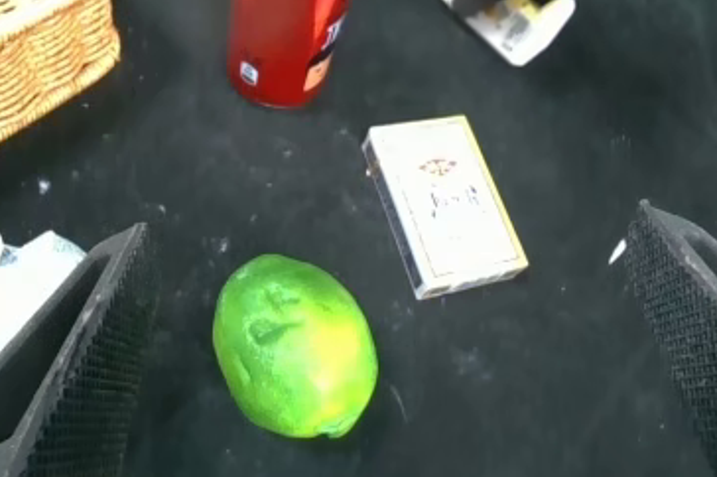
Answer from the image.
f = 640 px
(1) Across, is the fruit bigger than 1.6 inches? Answer yes or no.
Solution: yes
